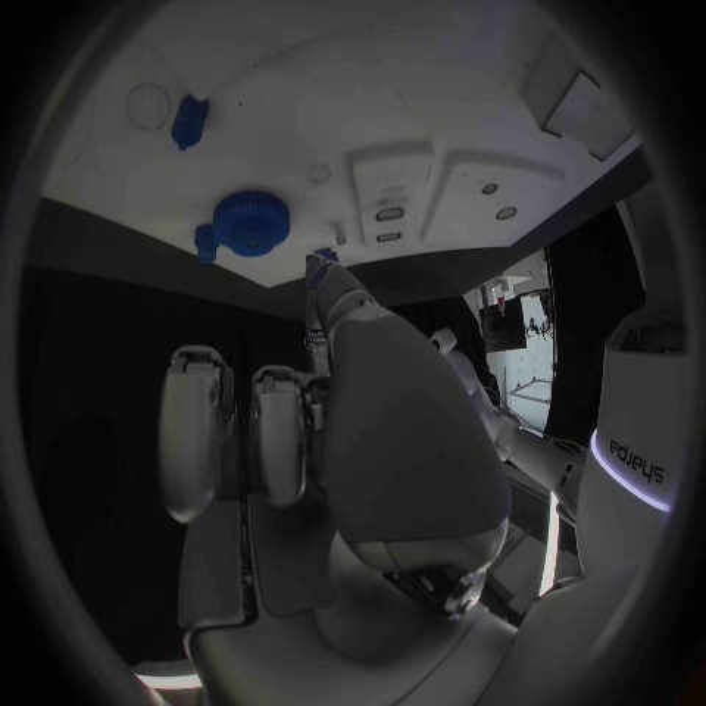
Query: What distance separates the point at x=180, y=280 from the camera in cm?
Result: I'd estimate 19.4 cm.
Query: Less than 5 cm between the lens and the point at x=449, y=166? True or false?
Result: false
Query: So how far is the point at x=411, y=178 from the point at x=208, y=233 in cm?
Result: Close to 15.2 cm.
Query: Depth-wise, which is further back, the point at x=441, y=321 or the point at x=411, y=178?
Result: The point at x=441, y=321, I'd say.
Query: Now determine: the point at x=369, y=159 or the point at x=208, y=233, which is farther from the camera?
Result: Probably the point at x=208, y=233.
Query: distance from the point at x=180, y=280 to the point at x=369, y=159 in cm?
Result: Straight line: 24.8 cm.
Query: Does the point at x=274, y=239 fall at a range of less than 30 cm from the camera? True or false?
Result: true
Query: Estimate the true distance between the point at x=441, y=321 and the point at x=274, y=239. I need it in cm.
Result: Roughly 130.7 cm.
